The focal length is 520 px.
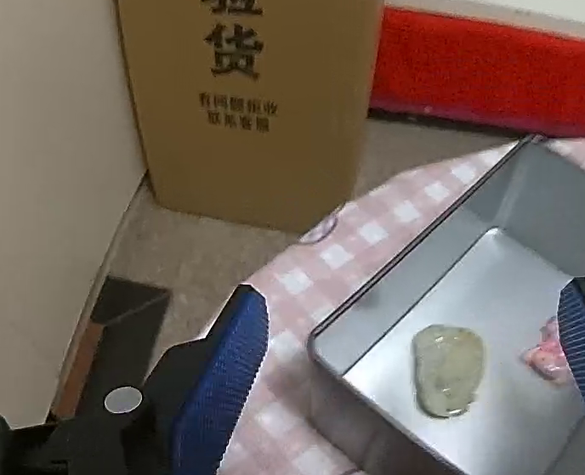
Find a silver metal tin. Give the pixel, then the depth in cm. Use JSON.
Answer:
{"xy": [383, 289], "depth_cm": 19.0}

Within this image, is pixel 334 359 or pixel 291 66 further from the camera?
pixel 291 66

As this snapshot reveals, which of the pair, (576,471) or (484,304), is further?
(484,304)

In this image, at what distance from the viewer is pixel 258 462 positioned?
0.646ft

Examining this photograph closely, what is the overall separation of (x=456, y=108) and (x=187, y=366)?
1.284 meters

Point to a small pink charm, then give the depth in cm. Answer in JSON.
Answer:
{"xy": [545, 354], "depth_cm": 21.7}

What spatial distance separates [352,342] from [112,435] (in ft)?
0.487

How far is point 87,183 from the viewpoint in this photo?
90.6 cm

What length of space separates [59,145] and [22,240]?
0.163m

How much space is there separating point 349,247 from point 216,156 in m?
0.819

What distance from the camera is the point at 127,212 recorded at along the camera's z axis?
110.9cm

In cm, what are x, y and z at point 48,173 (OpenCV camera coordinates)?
(-39.4, -8.6, 77.1)

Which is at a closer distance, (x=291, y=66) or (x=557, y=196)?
(x=557, y=196)

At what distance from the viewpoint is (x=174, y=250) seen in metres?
1.139

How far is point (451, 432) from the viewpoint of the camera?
20.1 cm

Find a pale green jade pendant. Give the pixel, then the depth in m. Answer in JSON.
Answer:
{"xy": [449, 370], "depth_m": 0.210}

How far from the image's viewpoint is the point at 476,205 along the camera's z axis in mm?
213

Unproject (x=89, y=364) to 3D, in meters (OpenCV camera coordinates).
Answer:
(-0.408, 0.256, 0.970)

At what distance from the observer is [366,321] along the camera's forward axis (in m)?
0.209

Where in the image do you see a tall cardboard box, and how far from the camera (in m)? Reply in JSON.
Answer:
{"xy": [247, 8], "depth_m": 0.775}

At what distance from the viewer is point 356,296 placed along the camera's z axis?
16.9 cm
